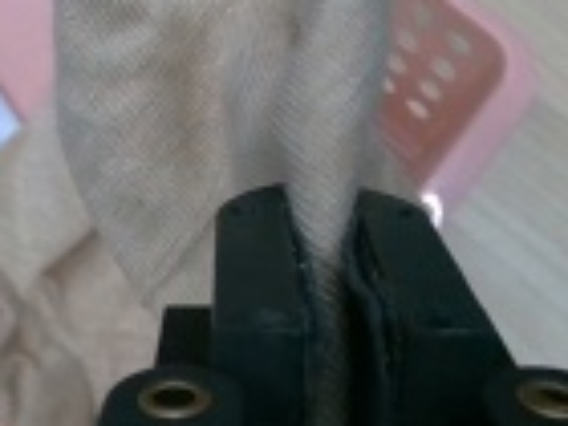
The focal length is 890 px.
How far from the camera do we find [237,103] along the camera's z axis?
139 mm

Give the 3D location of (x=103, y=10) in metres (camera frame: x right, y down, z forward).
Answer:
(-0.029, -0.033, 0.141)

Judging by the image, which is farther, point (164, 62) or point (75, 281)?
point (75, 281)

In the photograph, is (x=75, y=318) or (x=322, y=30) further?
(x=75, y=318)

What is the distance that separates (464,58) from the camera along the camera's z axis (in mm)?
276

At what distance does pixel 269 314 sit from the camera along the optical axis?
0.08m

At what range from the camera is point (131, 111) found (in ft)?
0.50

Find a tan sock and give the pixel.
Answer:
[241, 42]

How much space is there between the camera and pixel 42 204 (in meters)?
0.29

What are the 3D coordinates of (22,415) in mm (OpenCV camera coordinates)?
(-79, 61, 261)

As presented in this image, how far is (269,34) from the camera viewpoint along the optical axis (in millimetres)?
134

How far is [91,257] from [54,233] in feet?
0.06

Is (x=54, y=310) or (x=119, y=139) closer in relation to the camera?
(x=119, y=139)

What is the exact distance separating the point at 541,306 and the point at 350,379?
0.25 meters

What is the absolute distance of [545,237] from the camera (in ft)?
1.09

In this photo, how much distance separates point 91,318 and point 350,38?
0.21m

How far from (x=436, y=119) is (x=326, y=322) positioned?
0.23m

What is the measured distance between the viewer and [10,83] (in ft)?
1.07
